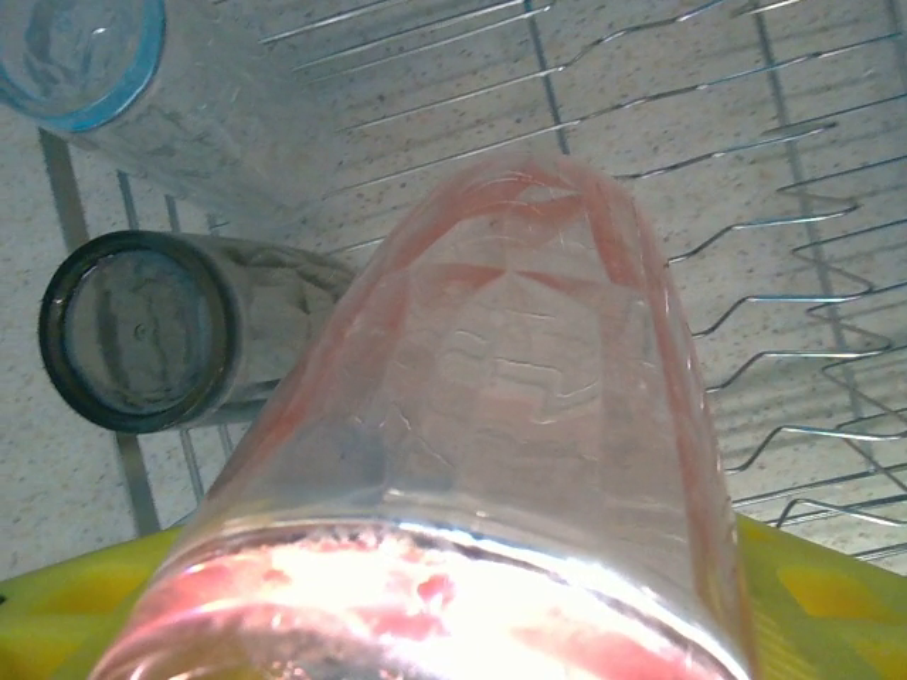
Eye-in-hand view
Would packing the blue-rimmed cup at (85, 57) away shrink the tally of items right of the gripper in the camera's view?
=> No
After spinning the image a half circle, would the smoky grey cup at (142, 332) lie left or right of centre?
=> Right
